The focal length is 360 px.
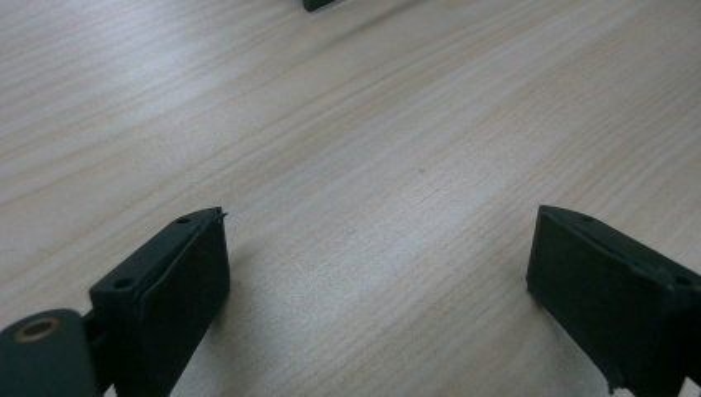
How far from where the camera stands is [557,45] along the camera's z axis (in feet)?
0.490

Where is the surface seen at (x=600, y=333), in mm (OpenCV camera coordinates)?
(46, 25, 66)

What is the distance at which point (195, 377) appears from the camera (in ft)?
0.295

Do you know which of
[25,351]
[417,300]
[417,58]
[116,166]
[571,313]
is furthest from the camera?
[417,58]

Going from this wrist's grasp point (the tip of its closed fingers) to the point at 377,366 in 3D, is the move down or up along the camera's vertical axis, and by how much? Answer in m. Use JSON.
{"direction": "down", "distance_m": 0.035}

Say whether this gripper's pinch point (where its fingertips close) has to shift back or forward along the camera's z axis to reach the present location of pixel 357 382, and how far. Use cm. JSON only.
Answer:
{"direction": "back", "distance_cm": 2.4}

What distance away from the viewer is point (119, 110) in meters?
0.132

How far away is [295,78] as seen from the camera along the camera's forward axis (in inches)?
5.51

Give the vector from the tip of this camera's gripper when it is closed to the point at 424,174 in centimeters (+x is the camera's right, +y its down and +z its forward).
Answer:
(1.5, -1.6, 0.5)

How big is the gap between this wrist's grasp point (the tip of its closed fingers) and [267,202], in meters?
0.037

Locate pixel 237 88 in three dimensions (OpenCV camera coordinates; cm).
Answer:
(-4.3, -4.2, 13.7)

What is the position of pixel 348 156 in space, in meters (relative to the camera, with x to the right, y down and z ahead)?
(-0.001, -0.014, 0.122)

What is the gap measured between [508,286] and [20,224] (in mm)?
148

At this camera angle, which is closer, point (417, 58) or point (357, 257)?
point (357, 257)

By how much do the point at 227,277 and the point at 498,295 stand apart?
0.075m

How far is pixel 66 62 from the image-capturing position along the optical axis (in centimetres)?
14.4

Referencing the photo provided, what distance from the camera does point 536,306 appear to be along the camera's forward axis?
0.098 m

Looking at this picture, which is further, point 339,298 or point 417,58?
point 417,58

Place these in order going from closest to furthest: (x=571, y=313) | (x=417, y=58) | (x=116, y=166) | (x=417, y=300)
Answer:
(x=571, y=313) → (x=417, y=300) → (x=116, y=166) → (x=417, y=58)

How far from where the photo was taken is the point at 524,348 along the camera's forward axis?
0.093 m

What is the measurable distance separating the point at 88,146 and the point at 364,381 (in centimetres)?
12.0

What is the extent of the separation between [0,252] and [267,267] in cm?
7.9

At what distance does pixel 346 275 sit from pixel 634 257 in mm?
66

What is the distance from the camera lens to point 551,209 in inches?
3.22

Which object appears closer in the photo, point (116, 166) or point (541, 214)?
point (541, 214)

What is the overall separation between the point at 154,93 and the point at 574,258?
146 millimetres

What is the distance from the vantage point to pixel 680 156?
12.2 centimetres
